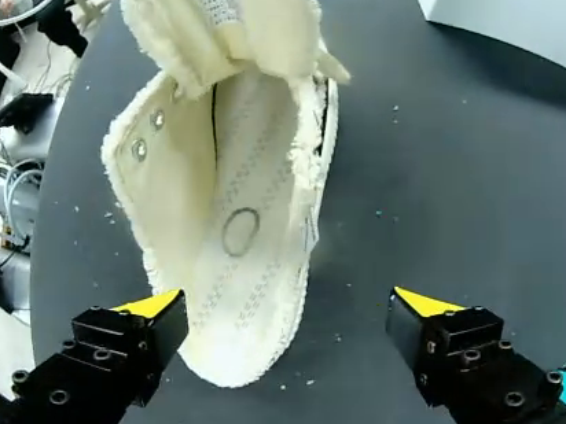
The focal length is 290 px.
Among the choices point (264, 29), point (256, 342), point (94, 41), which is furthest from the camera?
point (94, 41)

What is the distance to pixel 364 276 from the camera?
191 mm

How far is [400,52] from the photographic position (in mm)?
220

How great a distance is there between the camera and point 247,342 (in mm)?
172

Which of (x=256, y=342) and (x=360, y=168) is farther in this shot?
(x=360, y=168)

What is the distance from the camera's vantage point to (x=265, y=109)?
20.3 cm

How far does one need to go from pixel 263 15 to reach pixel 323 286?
0.164m

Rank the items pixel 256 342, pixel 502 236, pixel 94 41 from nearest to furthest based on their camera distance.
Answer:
pixel 256 342
pixel 502 236
pixel 94 41

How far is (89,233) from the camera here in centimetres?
19.9

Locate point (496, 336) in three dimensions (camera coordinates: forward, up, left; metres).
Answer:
(0.066, -0.040, -0.065)

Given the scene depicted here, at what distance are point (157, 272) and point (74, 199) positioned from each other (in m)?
0.140

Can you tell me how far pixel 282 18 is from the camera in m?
0.098

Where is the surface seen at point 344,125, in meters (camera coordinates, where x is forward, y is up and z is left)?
(0.208, 0.065, -0.046)

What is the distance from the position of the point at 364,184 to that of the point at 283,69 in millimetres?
109

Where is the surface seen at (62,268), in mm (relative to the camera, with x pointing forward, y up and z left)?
(195, -52, 191)

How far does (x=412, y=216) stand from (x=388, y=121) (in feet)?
0.250

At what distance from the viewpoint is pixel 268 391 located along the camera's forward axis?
17.9 centimetres

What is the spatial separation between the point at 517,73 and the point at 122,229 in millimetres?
419

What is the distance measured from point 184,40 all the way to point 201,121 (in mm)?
65

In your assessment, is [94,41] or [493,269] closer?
[493,269]

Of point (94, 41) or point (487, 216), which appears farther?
point (94, 41)

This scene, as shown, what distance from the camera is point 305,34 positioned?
100 mm

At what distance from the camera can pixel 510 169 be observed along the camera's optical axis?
200 millimetres
